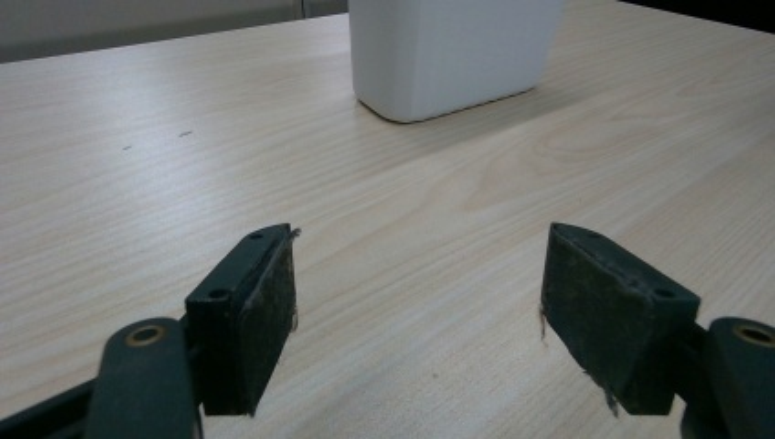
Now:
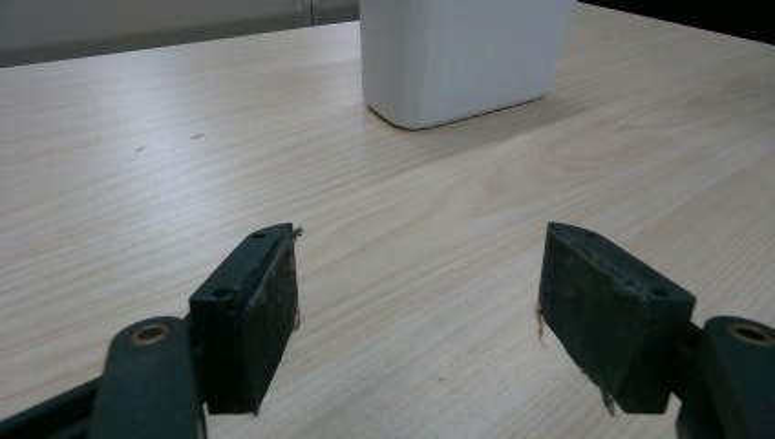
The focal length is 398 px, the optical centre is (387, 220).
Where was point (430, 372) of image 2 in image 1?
[424, 368]
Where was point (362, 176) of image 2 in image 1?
[354, 171]
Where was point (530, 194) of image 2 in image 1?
[524, 187]
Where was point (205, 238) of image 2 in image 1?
[195, 237]
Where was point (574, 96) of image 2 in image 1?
[567, 86]
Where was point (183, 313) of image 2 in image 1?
[178, 314]
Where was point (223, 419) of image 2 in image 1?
[219, 420]
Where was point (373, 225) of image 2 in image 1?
[365, 221]
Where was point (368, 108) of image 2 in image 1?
[359, 102]
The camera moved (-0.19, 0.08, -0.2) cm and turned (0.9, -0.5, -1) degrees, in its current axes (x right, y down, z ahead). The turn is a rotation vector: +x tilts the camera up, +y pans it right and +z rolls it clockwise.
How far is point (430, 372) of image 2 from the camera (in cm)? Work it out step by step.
Same point in image 1: (424, 368)
Lens distortion: small
Without the rotation = (424, 368) rotated by (-0.9, 0.5, 1) degrees = (425, 376)
Disparity in x = 425 - 430 = -5 px, too small to triangulate
Depth: about 13.3 cm
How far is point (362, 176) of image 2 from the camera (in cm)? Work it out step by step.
Same point in image 1: (354, 171)
Lens distortion: small
Without the rotation = (354, 171) rotated by (-0.9, 0.5, 1) degrees = (358, 177)
Disparity in x = 358 - 362 = -4 px, too small to triangulate
Depth: about 22.2 cm
